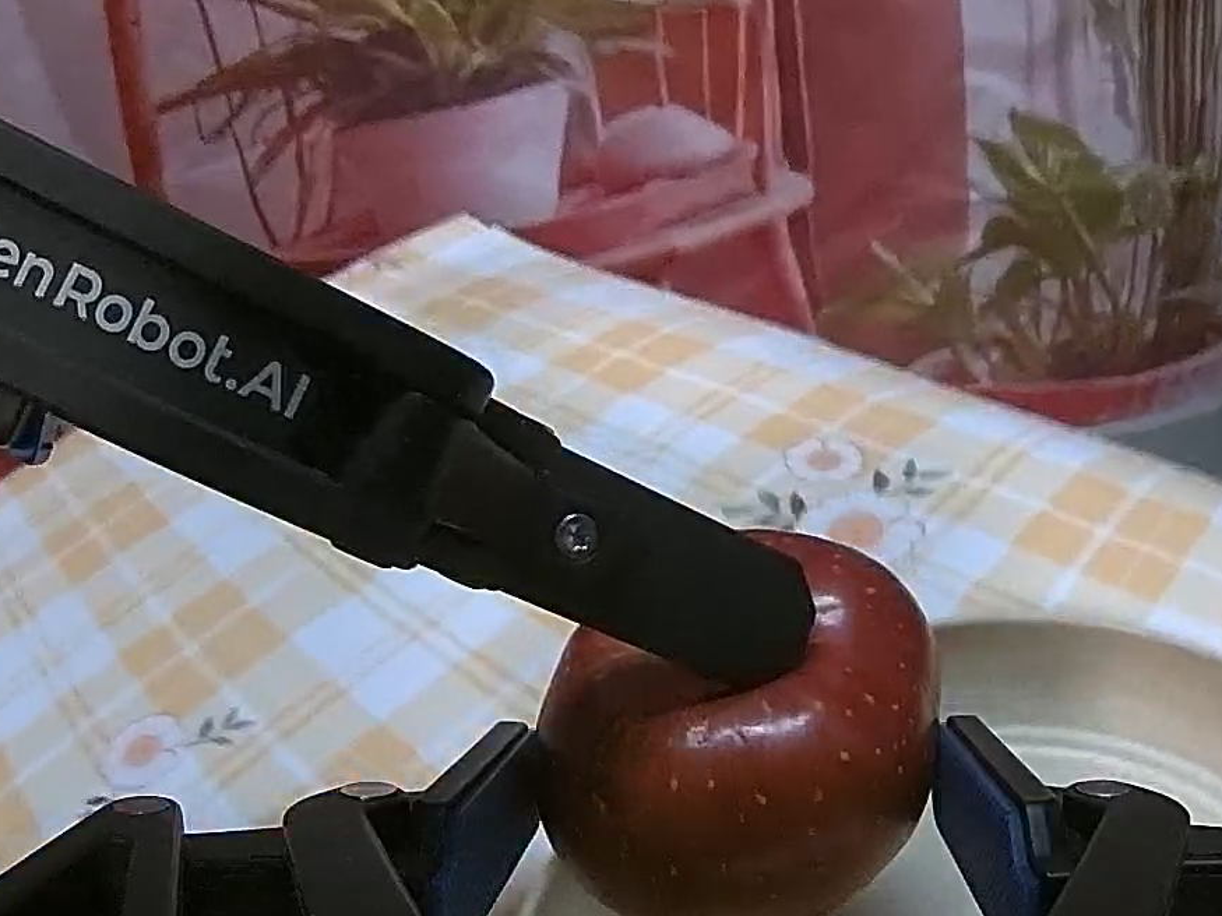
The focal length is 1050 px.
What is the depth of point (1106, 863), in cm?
8.1
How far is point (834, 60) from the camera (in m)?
0.62
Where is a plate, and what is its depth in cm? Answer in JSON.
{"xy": [1083, 701], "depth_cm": 23.7}
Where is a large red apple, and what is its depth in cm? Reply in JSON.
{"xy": [718, 814], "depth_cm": 11.8}
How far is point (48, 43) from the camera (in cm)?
47.1
